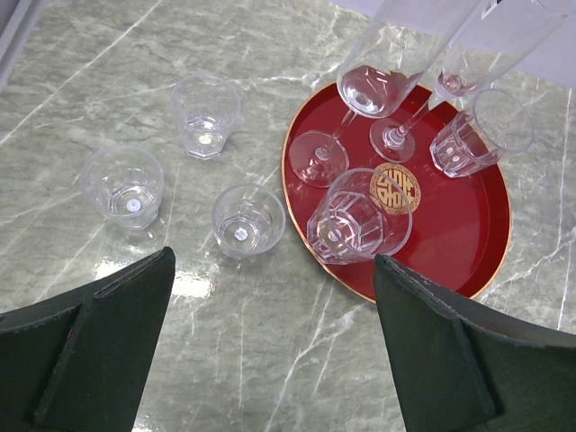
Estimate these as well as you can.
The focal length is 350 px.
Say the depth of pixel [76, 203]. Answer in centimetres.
It's 33.8 centimetres away.
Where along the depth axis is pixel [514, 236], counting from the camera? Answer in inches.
About 18.4 inches from the camera.
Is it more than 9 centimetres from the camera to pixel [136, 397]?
yes
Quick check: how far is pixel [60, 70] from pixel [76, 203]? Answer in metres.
Roughly 0.154 metres in a straight line.
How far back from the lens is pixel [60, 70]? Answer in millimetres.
The depth is 374 millimetres.
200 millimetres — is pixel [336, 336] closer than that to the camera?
no
